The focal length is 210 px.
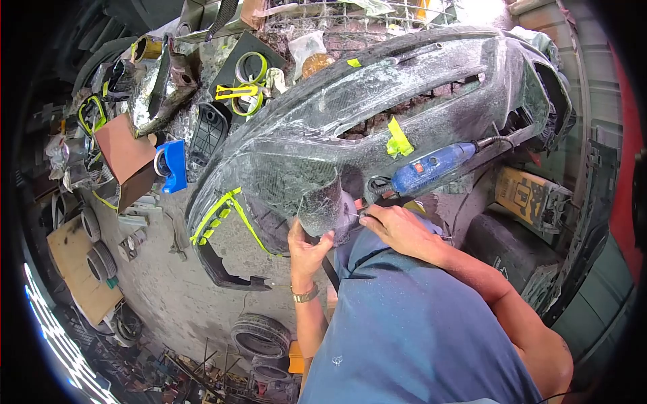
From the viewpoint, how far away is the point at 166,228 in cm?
154.6

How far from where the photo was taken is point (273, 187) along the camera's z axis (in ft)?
1.351

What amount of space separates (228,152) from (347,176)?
27.8 cm

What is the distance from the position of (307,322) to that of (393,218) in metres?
0.255

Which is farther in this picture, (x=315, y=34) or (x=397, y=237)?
(x=315, y=34)

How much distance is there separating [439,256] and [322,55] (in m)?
0.451

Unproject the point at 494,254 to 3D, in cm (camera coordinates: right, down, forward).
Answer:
(111.3, 37.3, 107.6)

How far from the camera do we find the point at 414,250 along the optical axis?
0.309m

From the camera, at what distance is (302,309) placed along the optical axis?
0.352 metres

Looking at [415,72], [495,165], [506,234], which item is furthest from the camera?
[495,165]

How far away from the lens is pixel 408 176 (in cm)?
35.2

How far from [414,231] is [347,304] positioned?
169 millimetres

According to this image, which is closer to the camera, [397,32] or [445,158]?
[445,158]

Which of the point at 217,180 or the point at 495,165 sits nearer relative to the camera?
the point at 217,180

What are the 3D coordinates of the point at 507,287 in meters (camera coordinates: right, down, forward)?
(0.317, 0.159, 0.250)

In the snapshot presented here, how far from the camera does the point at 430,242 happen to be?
306 mm

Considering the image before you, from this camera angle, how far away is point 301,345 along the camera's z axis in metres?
0.352

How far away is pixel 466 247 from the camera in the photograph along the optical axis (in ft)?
4.926

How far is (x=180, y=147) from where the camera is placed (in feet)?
1.658

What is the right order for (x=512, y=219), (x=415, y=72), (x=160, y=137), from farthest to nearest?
(x=512, y=219) → (x=160, y=137) → (x=415, y=72)

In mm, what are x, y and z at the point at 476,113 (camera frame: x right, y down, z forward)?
(276, -169, 304)

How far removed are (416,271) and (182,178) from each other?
27.58 inches

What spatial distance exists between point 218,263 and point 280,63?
28.96 inches
